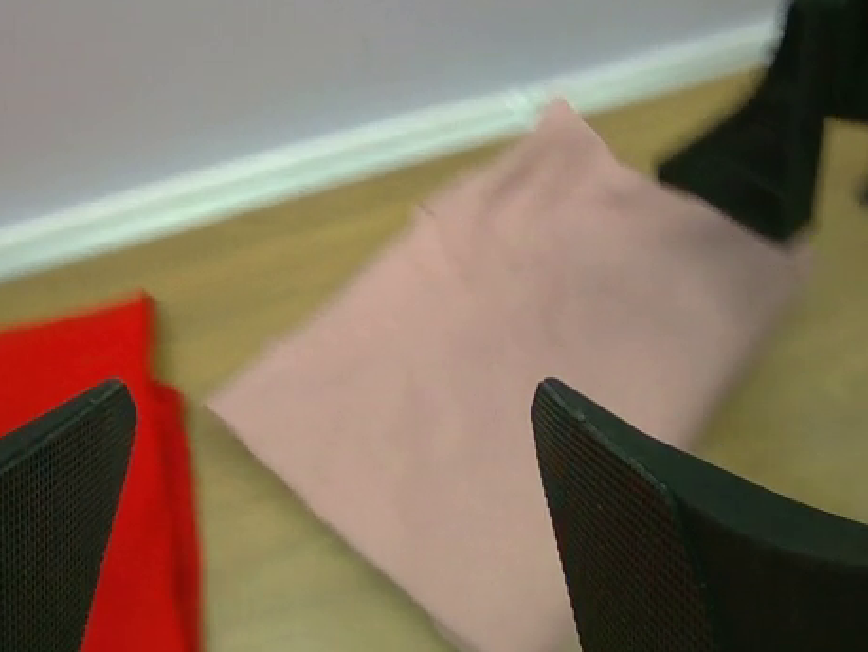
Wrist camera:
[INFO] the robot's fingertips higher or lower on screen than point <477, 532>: higher
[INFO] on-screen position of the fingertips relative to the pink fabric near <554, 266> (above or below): below
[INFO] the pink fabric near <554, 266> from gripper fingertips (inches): 13
